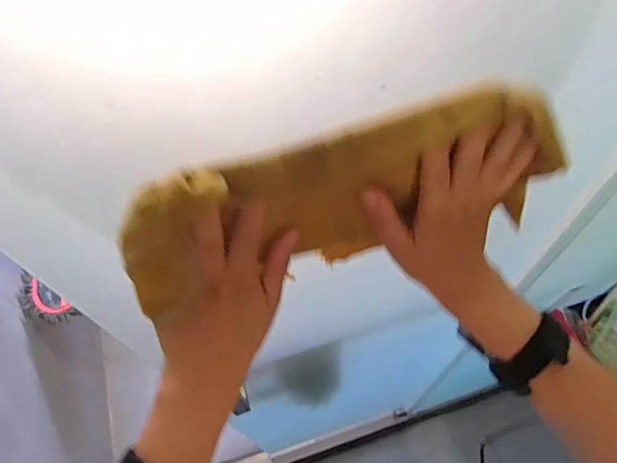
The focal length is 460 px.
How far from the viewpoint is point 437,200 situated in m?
0.304

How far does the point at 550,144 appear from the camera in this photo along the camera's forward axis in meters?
0.297

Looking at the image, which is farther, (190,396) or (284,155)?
(190,396)

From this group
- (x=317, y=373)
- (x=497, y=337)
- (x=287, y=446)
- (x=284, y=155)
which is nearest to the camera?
(x=284, y=155)

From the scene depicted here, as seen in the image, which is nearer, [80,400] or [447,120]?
[447,120]

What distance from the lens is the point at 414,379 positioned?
1465 millimetres

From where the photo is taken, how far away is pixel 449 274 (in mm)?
340

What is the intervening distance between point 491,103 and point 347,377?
1388 mm

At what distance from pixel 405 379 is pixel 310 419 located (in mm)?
335

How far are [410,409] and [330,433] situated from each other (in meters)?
0.266

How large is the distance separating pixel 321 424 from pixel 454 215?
1.335 m

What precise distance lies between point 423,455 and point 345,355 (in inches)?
15.69

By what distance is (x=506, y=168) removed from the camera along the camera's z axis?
12.24 inches

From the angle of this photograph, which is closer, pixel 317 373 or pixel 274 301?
pixel 274 301

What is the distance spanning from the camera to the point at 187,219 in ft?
0.787

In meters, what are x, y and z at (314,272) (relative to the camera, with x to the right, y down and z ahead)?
(0.021, 0.148, 1.637)

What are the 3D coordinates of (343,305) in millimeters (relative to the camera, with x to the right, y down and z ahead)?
(123, 258, 1602)

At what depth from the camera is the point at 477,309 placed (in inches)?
13.63

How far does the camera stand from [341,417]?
1490mm

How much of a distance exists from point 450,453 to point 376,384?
1.024 feet

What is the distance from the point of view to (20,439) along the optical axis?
100.3 cm

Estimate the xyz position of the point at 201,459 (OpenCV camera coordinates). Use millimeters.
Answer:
(-70, 149, 299)

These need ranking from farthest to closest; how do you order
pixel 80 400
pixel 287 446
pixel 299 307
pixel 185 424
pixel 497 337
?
1. pixel 299 307
2. pixel 287 446
3. pixel 80 400
4. pixel 497 337
5. pixel 185 424
